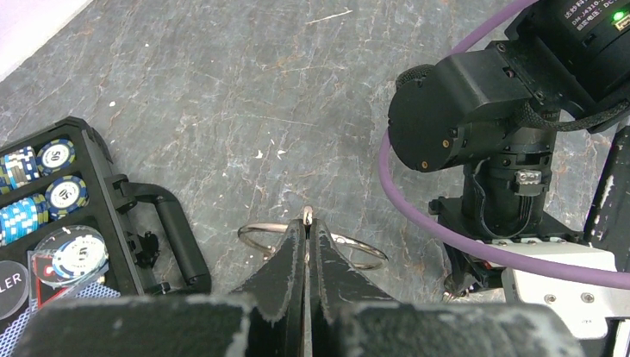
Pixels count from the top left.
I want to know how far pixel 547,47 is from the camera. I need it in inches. 8.3 inches
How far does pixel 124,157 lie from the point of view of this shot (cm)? 43.4 centimeters
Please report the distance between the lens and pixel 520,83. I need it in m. 0.204 meters
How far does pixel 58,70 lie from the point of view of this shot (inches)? 19.1 inches
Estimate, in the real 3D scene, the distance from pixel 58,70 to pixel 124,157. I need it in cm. 17.2 centimeters
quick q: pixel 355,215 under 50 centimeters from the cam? Yes
